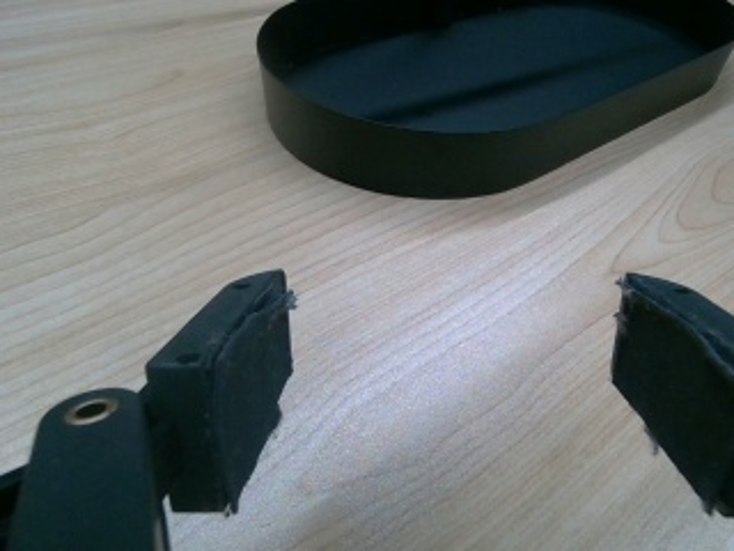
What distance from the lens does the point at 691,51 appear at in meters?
0.302

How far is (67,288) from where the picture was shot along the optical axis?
0.547 feet

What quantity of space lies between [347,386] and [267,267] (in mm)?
54

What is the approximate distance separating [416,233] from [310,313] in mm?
53

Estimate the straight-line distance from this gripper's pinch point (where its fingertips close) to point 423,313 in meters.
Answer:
0.049

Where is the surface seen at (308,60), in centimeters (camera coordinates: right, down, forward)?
(-3.1, -11.5, 27.1)

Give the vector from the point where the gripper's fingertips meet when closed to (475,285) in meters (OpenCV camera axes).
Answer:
(0.019, -0.004, 0.058)

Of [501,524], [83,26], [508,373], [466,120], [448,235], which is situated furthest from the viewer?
[83,26]

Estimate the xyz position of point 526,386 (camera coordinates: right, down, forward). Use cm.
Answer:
(4.7, 3.3, 14.4)

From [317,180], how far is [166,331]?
0.086 meters

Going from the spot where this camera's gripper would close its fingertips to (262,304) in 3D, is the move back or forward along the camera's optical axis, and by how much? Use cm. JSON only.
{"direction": "back", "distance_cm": 2.4}

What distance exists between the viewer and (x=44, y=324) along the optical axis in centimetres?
15.7

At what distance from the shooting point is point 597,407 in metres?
0.139

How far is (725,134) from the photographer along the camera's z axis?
240 mm

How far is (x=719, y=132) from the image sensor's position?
0.793 feet

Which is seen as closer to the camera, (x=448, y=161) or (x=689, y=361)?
(x=689, y=361)

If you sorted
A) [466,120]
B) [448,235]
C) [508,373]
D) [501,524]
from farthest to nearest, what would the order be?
1. [466,120]
2. [448,235]
3. [508,373]
4. [501,524]

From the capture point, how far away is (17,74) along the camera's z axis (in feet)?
0.853

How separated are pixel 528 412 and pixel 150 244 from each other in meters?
0.138

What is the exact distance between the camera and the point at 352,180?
7.98 inches

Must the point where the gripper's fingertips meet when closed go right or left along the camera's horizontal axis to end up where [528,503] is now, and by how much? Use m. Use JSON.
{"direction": "right", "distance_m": 0.022}

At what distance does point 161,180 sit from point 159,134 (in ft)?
0.111

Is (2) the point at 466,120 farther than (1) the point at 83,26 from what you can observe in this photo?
No

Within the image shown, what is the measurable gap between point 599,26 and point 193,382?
36.3 cm

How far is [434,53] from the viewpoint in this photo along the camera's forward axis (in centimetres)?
28.5

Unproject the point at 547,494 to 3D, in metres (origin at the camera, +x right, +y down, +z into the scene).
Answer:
(0.046, 0.056, 0.123)

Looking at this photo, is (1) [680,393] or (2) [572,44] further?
(2) [572,44]
